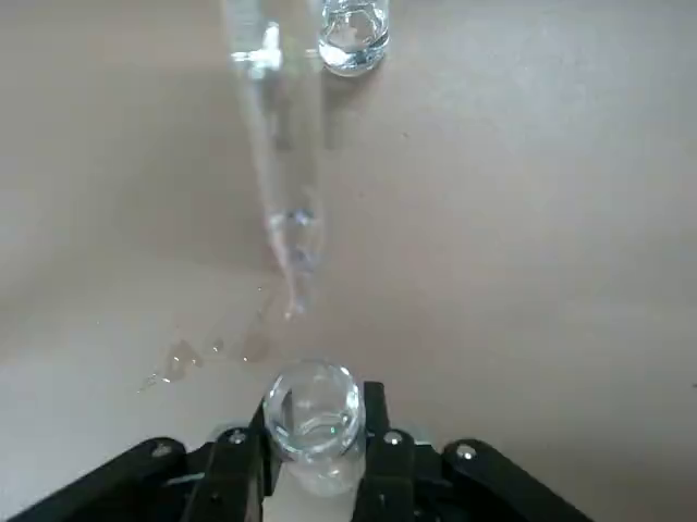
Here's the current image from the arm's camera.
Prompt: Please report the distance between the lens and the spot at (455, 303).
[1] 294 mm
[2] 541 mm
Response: 1

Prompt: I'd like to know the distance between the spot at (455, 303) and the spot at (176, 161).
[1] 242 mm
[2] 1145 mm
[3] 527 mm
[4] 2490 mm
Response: 1

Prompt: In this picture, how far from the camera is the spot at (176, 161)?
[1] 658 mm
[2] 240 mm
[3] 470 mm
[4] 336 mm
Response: 4

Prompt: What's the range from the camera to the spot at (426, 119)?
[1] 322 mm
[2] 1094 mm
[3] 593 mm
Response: 1

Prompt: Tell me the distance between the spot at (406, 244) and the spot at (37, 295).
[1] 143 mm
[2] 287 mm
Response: 2

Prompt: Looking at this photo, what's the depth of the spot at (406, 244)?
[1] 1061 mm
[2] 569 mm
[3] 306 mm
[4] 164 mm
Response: 3

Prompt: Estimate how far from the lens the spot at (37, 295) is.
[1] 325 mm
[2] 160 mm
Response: 1

